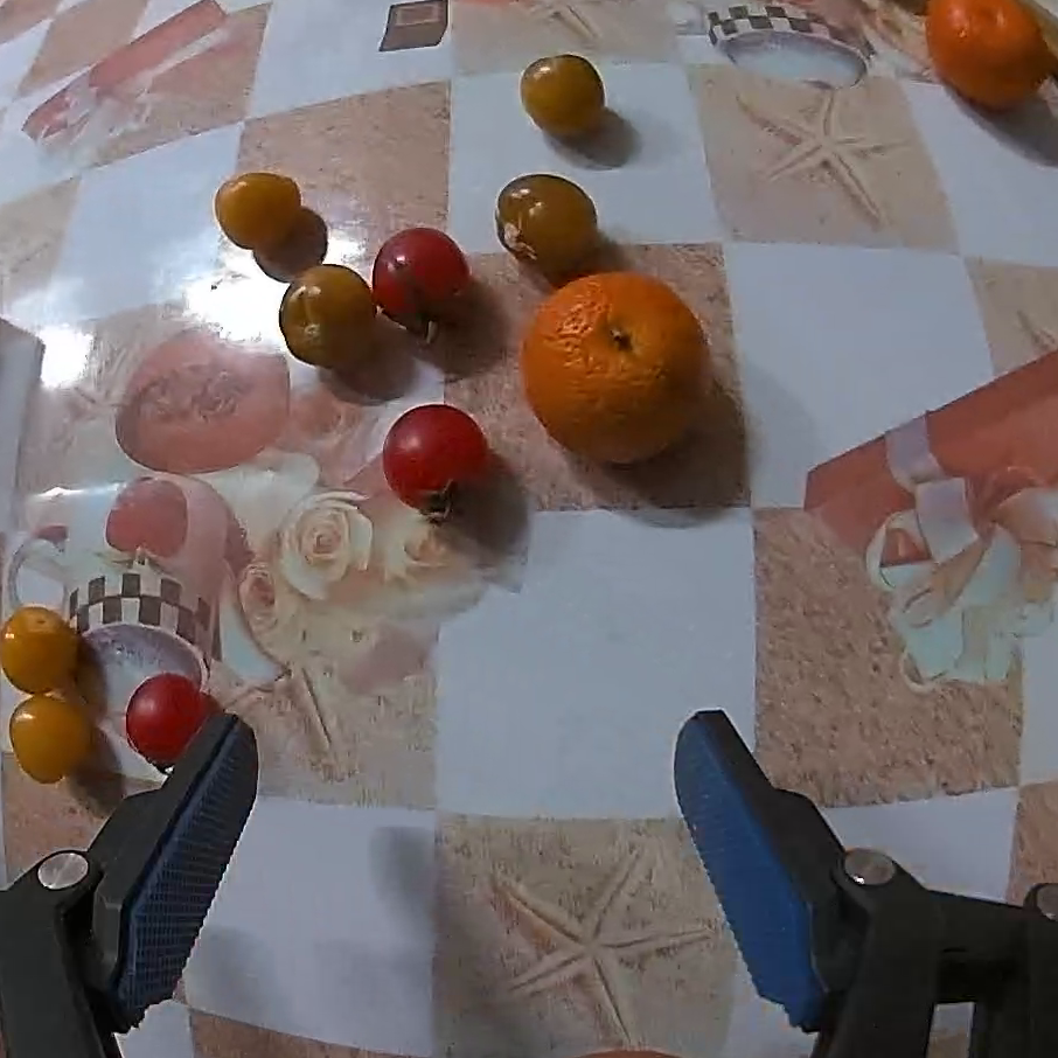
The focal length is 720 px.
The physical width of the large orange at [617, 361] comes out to 36 mm.
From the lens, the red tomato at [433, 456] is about 137 mm away.
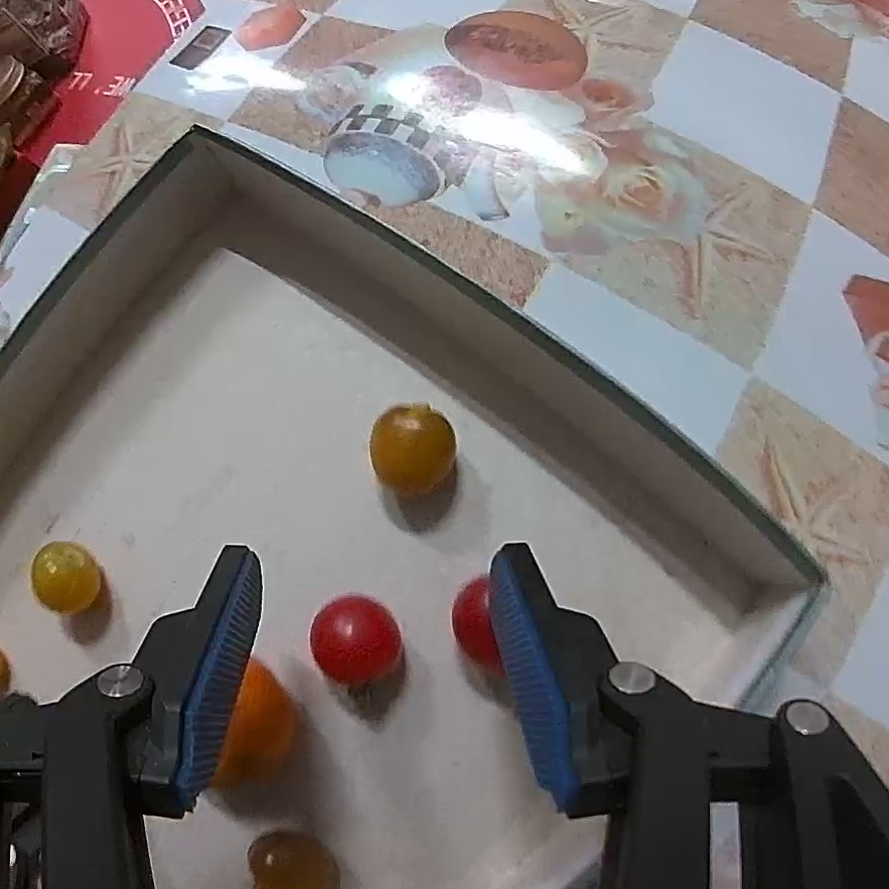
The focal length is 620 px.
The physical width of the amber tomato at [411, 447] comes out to 21 mm.
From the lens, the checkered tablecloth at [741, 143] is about 163 mm away.
